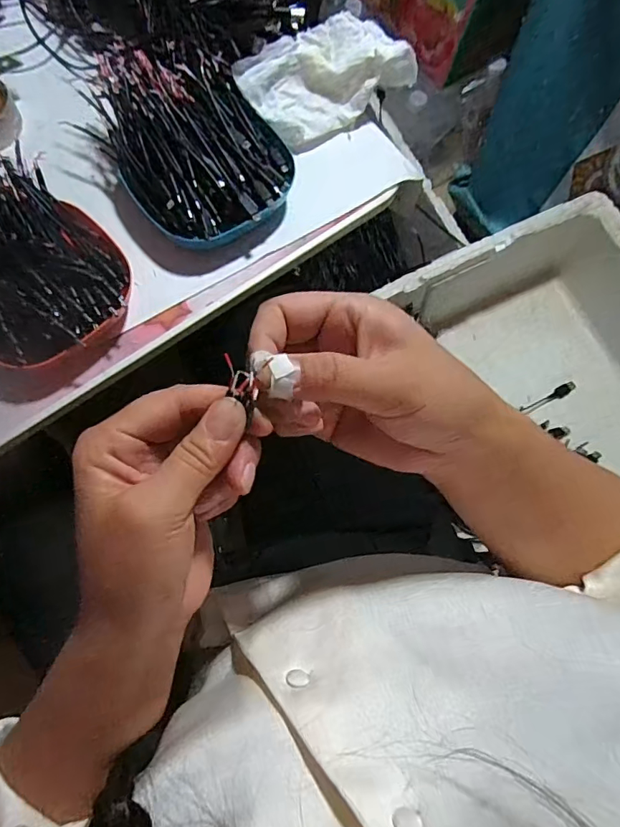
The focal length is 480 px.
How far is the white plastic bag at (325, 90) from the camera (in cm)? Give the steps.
Edge pixels: (270, 125), (405, 42)
Real span ≈ 14.7 cm
Apparent span = √((405 - 270)² + (125 - 42)²) = 158 px
Distance = focal length × real span / apparent span = 480 × 14.7 / 158 = 44.7 cm
